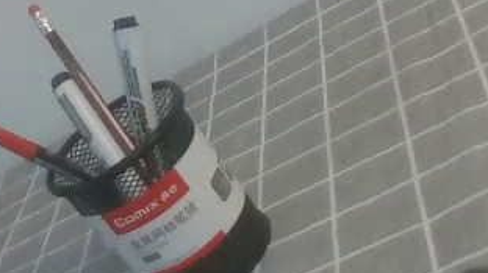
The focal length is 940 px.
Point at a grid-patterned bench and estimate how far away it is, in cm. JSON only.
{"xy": [427, 142], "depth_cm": 52.2}
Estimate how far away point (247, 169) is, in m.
0.626
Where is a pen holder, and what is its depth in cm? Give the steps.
Pixel: (174, 228)
Endpoints: (106, 242), (221, 165)
Span in pixels = √((221 - 106)² + (242 - 165)²) = 138 px
Actual span ≈ 7.6 cm
Distance = focal length × actual span / span in pixels = 940 × 7.6 / 138 = 51.8 cm
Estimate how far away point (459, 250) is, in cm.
43.8
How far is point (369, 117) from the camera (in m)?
0.580
